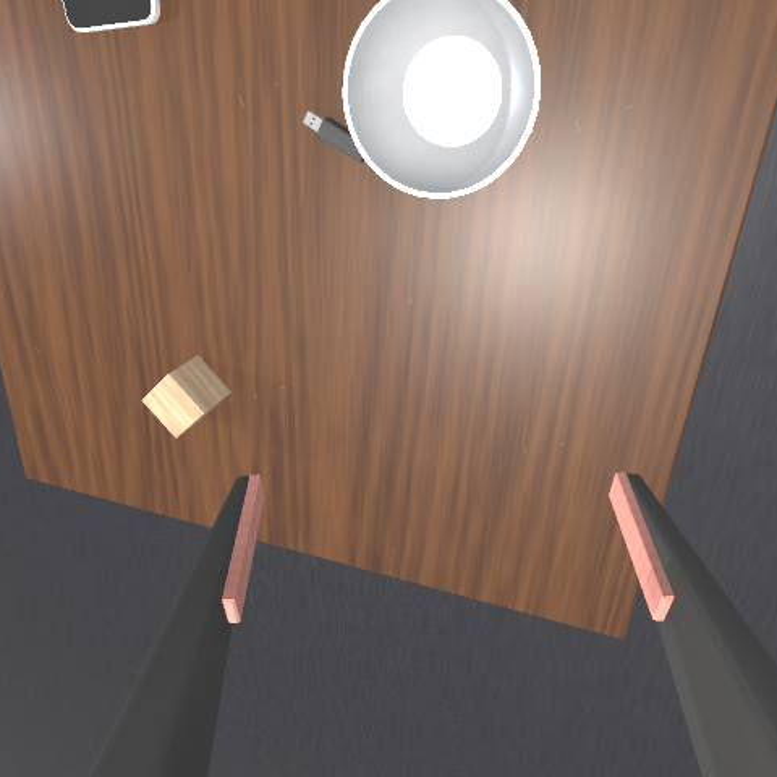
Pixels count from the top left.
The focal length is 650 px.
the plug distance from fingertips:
0.322 metres
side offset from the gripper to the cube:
Left by 0.164 metres
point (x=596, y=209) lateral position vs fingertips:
Right by 0.113 metres
